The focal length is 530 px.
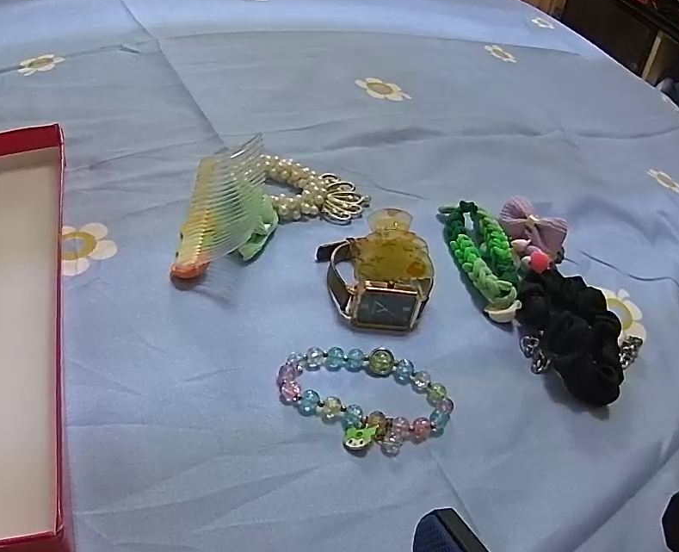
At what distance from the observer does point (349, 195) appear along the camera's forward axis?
1.123 feet

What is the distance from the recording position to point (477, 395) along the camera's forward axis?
0.786 ft

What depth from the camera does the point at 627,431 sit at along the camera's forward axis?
240mm

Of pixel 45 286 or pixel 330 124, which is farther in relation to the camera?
pixel 330 124

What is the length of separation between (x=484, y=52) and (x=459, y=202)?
45.3 cm

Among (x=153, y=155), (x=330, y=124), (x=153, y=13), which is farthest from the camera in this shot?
(x=153, y=13)

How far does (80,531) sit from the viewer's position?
15.1 centimetres

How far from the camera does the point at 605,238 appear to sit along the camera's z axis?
0.38 meters

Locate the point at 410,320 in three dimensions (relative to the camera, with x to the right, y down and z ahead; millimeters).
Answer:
(36, 21, 261)

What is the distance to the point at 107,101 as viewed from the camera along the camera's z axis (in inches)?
15.31

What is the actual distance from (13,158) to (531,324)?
33.9cm

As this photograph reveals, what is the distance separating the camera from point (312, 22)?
610 millimetres

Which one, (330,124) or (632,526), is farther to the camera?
(330,124)

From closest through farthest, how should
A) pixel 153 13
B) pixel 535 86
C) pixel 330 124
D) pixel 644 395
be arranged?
pixel 644 395, pixel 330 124, pixel 153 13, pixel 535 86

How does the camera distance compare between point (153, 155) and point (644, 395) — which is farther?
point (153, 155)

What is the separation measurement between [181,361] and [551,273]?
21.3 cm

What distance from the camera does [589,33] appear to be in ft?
6.15

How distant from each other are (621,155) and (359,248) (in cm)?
41.9

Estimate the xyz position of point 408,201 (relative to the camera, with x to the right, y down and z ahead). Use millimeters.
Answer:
(47, -50, 351)

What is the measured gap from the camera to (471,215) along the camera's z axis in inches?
13.16

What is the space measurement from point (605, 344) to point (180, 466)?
0.23 meters

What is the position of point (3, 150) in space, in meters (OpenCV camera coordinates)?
(-0.219, -0.095, 0.302)

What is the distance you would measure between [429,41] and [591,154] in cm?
26.7
